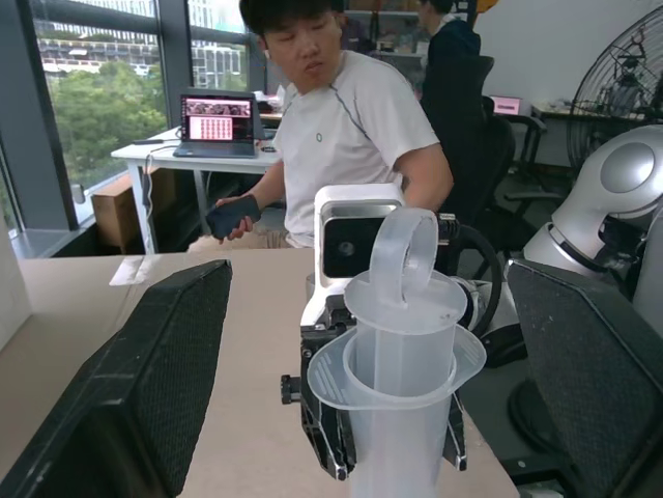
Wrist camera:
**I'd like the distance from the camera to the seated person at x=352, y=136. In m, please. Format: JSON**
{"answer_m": 0.902}

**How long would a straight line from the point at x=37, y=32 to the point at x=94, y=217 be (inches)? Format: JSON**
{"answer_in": 20.7}

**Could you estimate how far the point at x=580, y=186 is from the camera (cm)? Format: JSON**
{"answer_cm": 33.0}

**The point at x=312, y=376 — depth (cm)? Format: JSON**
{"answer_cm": 14.2}

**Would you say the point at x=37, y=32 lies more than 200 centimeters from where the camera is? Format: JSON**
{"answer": false}

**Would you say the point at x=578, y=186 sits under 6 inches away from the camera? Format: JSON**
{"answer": false}

